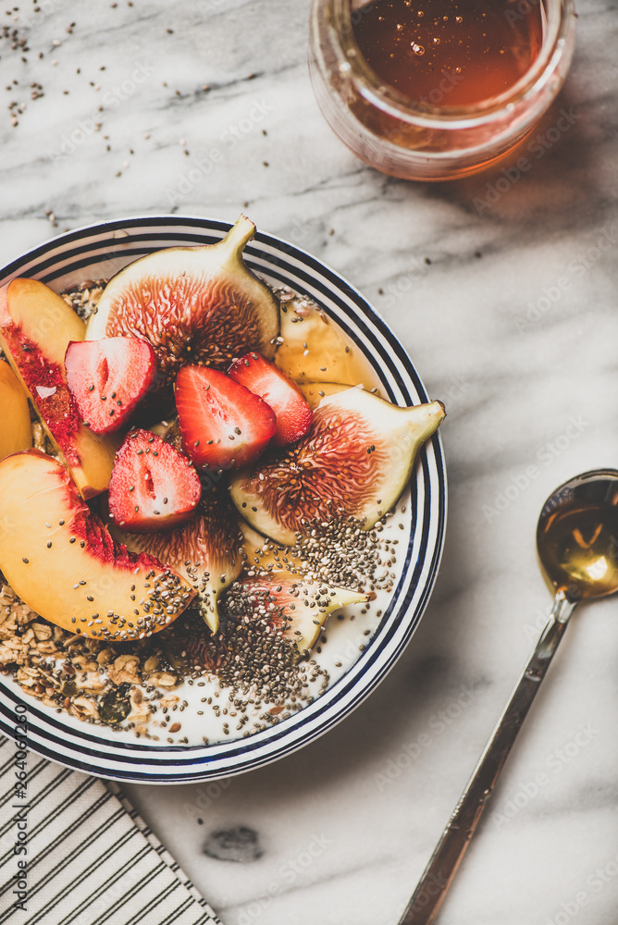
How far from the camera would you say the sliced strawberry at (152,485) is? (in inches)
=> approximately 9.2 inches
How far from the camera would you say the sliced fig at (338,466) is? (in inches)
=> approximately 9.7 inches
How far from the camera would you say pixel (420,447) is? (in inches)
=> approximately 9.5 inches
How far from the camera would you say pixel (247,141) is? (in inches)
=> approximately 10.5 inches
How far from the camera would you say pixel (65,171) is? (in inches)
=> approximately 10.5 inches
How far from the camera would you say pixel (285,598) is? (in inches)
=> approximately 9.6 inches
